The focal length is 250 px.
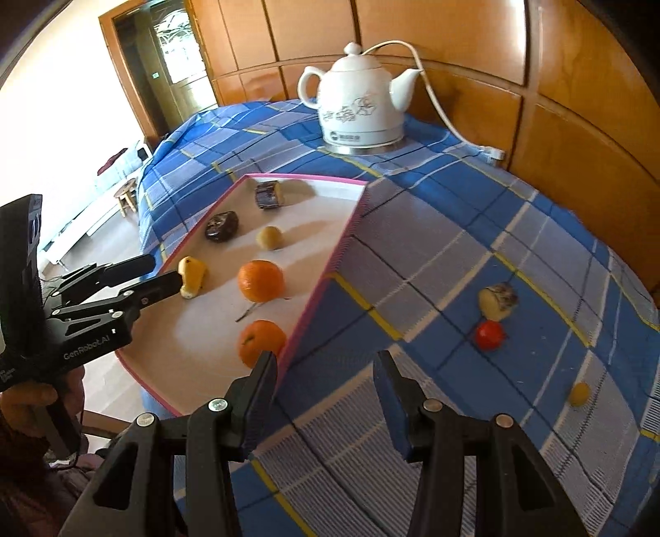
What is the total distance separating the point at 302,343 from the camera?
0.208 m

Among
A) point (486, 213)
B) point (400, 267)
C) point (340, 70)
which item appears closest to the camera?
point (400, 267)

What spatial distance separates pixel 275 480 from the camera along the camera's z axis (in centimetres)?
14.8

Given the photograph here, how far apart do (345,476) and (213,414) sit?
0.129 metres

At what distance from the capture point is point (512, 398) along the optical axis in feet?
0.506

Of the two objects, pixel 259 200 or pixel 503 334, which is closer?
pixel 503 334

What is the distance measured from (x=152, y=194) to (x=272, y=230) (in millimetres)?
432

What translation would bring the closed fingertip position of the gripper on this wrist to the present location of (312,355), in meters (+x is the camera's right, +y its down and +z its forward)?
(-0.011, 0.018, 0.072)

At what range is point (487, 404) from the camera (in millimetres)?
157

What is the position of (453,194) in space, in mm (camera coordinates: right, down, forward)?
(172, -124, 290)

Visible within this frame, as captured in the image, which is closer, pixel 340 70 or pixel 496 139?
pixel 340 70

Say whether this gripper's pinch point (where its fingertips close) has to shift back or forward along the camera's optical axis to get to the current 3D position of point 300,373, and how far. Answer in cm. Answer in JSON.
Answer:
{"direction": "forward", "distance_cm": 6.5}

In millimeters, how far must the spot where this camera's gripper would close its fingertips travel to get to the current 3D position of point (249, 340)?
72

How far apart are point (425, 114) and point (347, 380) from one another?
52.2 cm

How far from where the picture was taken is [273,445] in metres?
0.163

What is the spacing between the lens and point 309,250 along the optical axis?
263mm

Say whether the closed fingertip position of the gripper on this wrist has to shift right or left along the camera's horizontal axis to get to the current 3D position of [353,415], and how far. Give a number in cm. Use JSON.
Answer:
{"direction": "right", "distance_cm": 2.0}

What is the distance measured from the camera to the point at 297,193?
0.325 metres

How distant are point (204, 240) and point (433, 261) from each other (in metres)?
0.274

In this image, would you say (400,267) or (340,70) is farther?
(340,70)

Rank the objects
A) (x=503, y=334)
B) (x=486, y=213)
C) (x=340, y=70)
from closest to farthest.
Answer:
(x=503, y=334) → (x=486, y=213) → (x=340, y=70)

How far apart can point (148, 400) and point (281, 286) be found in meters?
0.192

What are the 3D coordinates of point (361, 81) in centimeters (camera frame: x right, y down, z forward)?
(5.5, -30.8, 28.3)

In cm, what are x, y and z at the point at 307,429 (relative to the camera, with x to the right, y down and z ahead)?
(-1.3, 10.5, 16.8)

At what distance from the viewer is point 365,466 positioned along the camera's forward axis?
14.7 cm

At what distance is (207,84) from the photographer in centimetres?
273.1
